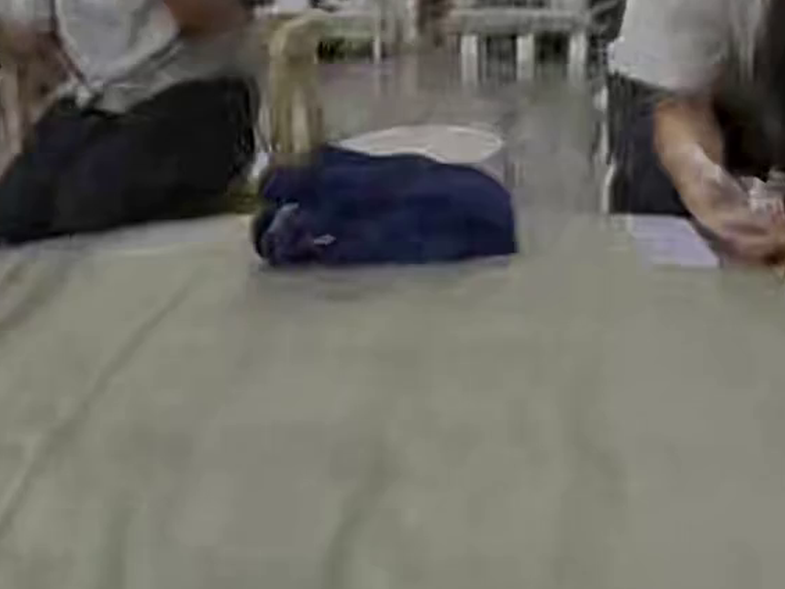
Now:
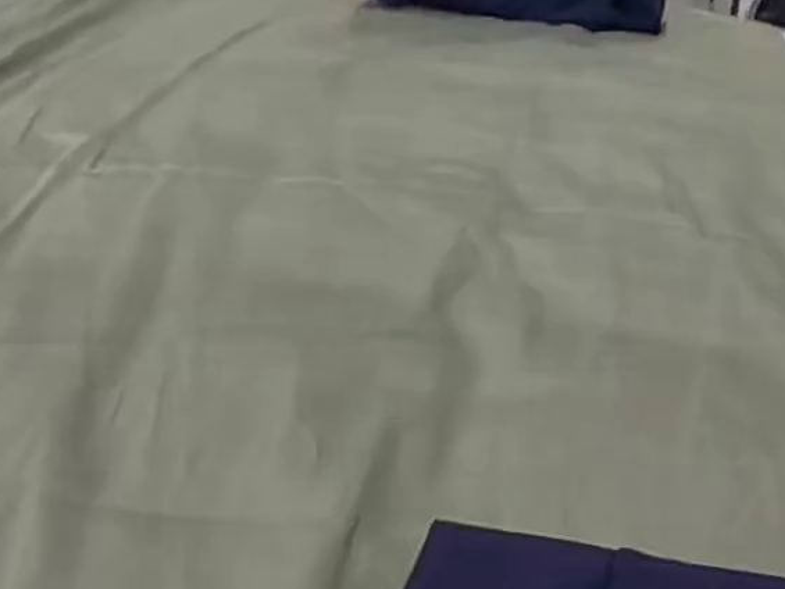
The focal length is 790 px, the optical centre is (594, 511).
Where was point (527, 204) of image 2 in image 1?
[403, 460]
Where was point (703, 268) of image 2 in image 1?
[547, 491]
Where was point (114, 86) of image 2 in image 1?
[57, 379]
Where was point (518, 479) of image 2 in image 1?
out of view
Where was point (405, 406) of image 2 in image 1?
out of view
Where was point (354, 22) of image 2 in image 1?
[251, 288]
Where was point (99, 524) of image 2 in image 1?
out of view
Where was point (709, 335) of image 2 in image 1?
[552, 551]
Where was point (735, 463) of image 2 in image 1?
out of view
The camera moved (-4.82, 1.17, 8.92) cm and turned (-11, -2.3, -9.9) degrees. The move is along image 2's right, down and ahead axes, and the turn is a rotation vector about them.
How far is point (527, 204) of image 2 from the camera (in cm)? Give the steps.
In image 1: (403, 460)
Lens distortion: too large to triangulate
Depth by eye ≈ 35.9 cm
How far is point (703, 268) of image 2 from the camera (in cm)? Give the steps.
In image 1: (547, 491)
Lens distortion: too large to triangulate
Depth by eye ≈ 34.6 cm
